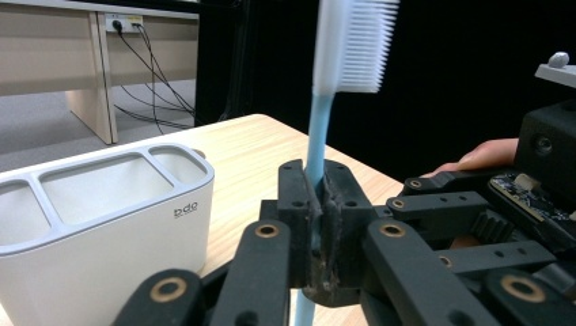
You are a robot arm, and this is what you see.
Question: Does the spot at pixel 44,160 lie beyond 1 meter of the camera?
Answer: Yes

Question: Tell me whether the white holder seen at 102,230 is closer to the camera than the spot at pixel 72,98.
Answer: Yes

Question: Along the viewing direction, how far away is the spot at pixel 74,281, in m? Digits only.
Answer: 0.186

